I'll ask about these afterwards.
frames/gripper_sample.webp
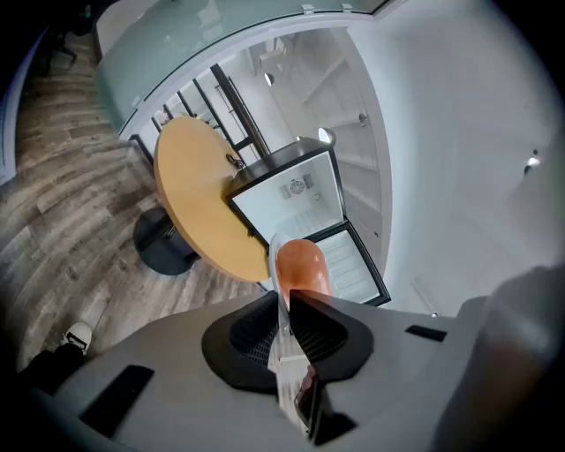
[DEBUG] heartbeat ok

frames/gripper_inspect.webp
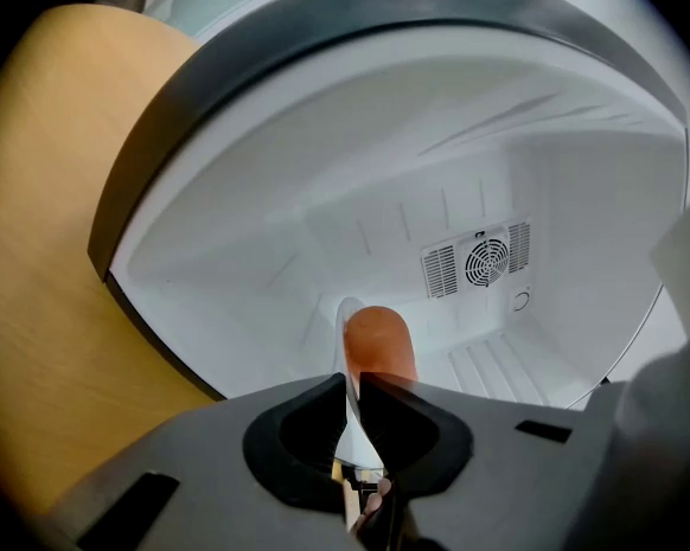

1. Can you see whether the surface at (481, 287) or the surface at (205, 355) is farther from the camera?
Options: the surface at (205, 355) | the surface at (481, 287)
the surface at (481, 287)
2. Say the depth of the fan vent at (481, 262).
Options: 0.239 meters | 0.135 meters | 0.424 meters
0.239 meters
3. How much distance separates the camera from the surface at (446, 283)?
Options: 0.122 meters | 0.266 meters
0.266 meters
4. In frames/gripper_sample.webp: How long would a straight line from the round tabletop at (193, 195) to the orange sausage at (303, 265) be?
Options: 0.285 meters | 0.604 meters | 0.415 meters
0.415 meters
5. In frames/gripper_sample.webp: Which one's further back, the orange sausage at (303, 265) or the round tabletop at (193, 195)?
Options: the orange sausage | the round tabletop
the round tabletop
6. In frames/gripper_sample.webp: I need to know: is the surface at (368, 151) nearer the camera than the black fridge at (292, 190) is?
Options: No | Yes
No
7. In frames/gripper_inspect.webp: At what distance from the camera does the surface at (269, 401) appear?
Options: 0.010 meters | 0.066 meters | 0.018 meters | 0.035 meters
0.066 meters
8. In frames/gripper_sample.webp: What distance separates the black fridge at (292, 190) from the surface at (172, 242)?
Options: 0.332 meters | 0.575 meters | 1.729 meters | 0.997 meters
0.997 meters
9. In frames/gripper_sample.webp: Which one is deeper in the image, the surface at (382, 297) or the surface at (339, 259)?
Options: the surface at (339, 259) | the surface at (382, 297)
the surface at (339, 259)
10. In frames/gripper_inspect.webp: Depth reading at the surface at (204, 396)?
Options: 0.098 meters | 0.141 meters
0.098 meters
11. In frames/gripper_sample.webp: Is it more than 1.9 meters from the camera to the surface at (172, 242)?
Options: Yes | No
No
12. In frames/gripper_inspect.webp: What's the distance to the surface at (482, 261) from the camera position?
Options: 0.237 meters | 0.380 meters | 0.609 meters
0.237 meters
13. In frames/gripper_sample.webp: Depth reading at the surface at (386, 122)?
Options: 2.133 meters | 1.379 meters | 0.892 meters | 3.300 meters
0.892 meters
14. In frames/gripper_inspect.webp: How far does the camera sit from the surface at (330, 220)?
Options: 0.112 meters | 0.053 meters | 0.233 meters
0.233 meters
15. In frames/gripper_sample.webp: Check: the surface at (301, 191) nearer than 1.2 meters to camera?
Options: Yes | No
Yes
